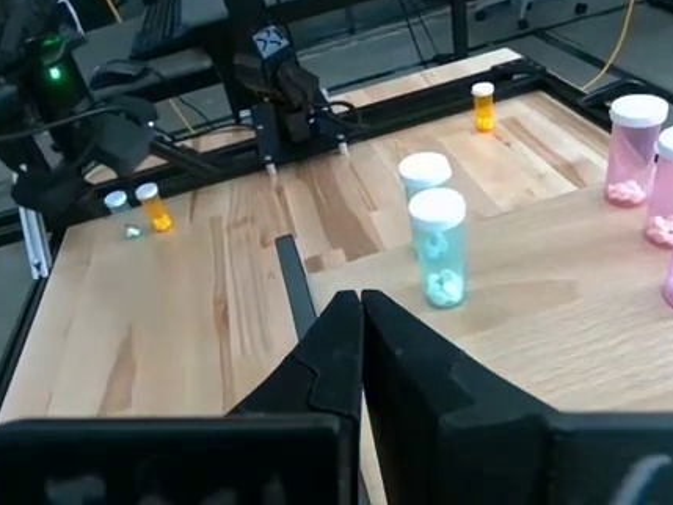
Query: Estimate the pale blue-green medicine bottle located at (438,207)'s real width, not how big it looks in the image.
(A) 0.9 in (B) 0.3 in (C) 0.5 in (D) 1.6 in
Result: A
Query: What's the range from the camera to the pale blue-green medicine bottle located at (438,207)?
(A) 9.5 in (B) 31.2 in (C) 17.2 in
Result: A
